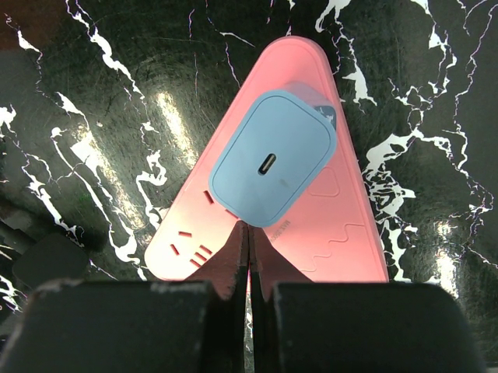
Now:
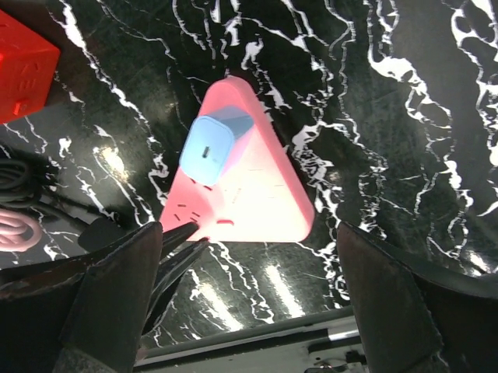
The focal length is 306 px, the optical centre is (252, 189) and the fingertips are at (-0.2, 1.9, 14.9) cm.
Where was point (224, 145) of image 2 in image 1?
[313, 156]
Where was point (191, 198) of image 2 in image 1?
[202, 225]
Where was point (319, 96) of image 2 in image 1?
[426, 92]
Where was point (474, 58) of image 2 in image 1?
out of view
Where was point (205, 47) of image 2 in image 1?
out of view
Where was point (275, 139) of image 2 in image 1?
[353, 150]
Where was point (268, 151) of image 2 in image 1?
[349, 168]
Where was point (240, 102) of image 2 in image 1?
[318, 81]
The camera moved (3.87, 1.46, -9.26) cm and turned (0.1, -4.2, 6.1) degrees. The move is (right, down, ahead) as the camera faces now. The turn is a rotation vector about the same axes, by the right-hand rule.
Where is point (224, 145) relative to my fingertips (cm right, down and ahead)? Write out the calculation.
In image 1: (313, 156)
Lens distortion: small
Without the rotation = (313, 156) rotated by (-0.1, 4.2, -6.1) degrees = (333, 148)
Parallax in x = 333 - 224 = 109 px
Pixels from centre = 333 - 252 = 81 px
Depth = (focal length · move right - pixels from centre · move ahead) / parallax = (306 · 3.87 - 81 · (-9.26)) / 109 = (1184.22 - (-750.06)) / 109 = 1934.28 / 109 = 17.7 cm
Right of the camera = (x - centre x) · depth / focal length = (224 - 252) · 17.7 / 306 = -1.6 cm
Down from the camera = (y - centre y) · depth / focal length = (145 - 189) · 17.7 / 306 = -2.5 cm
Offset = (right, down, depth) - fingertips = (-1.6, -2.5, 17.7) - (-0.2, 1.9, 14.9) = (-1.4, -4.4, 2.8) cm
Between the fingers? no
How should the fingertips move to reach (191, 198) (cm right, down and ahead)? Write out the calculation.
In image 1: (202, 225)
Lens distortion: small
Without the rotation = (202, 225) rotated by (-0.1, 4.2, -6.1) degrees = (229, 229)
Parallax in x = 229 - 191 = 38 px
Pixels from centre = 229 - 252 = -23 px
Depth = (focal length · move right - pixels from centre · move ahead) / parallax = (306 · 3.87 - (-23) · (-9.26)) / 38 = (1184.22 - 212.98) / 38 = 971.24 / 38 = 25.6 cm
Right of the camera = (x - centre x) · depth / focal length = (191 - 252) · 25.6 / 306 = -5.1 cm
Down from the camera = (y - centre y) · depth / focal length = (198 - 189) · 25.6 / 306 = 0.8 cm
Offset = (right, down, depth) - fingertips = (-5.1, 0.8, 25.6) - (-0.2, 1.9, 14.9) = (-4.9, -1.1, 10.7) cm
Between the fingers? no
